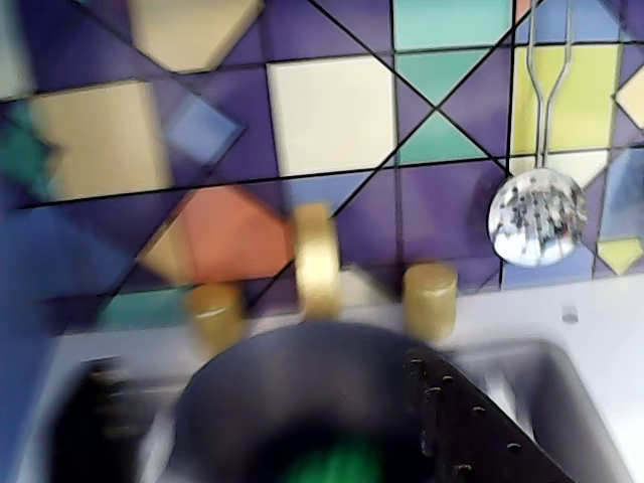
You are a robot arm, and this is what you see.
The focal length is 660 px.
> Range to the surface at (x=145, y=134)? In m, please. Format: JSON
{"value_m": 0.295}
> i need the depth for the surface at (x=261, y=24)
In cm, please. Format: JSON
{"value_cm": 27.5}
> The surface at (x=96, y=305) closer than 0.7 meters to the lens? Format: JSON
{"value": true}
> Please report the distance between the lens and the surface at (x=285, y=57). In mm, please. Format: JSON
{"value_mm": 283}
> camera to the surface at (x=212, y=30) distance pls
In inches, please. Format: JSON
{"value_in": 10.8}
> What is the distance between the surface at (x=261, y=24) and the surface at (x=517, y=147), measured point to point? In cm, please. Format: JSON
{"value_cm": 13.3}
